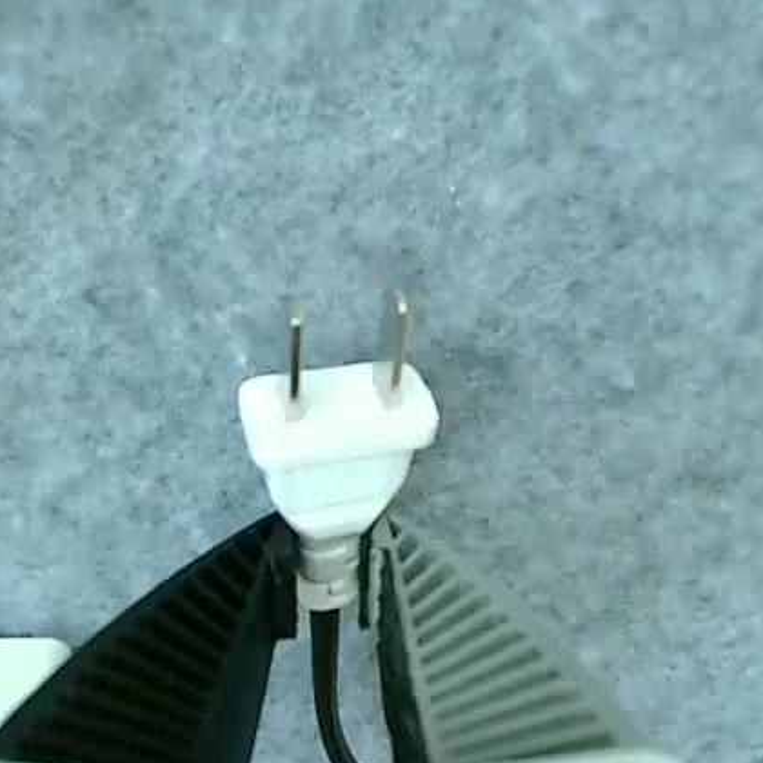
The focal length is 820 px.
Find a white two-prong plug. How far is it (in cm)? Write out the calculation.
Position in the image: (336, 433)
Endpoints: (265, 475), (437, 426)
Size in pixels = √((437 - 265)² + (475 - 426)²) = 179 px
True size ≈ 2.4 cm
Distance from the camera = focal length · true size / size in pixels = 820 · 2.4 / 179 = 11.0 cm
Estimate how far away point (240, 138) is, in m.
0.103
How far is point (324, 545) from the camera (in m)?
0.121
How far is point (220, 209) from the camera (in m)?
0.107
